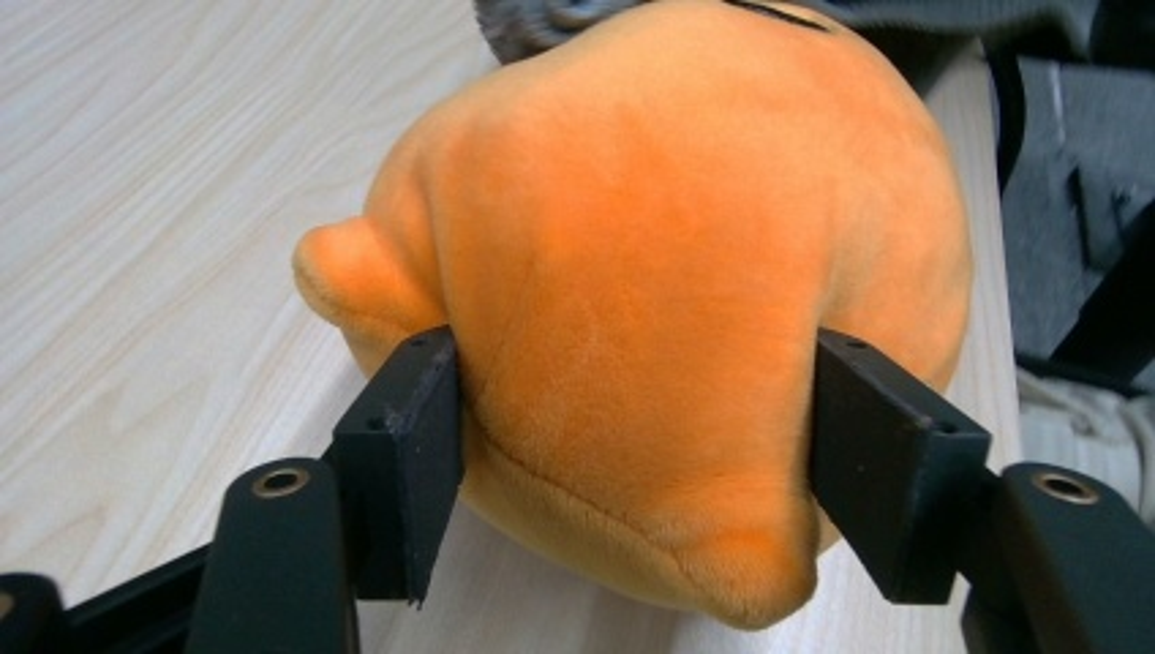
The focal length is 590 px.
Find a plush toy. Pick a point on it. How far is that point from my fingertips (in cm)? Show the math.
Where the fingertips would meet: pixel (627, 366), depth ≈ 11.4 cm
Plush toy: pixel (655, 273), depth ≈ 8.1 cm
Ahead = object depth - fingertip depth = 8.1 - 11.4 = -3.3 cm
Right of the fingertips ≈ 0.1 cm
Down from the fingertips ≈ -1.5 cm
Total distance = √(ahead² + right² + down²) = √((-3.3)² + 0.1² + (-1.5)²) = 3.6 cm
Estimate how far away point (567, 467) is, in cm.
8.5
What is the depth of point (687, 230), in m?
0.082
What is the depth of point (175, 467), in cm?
16.3
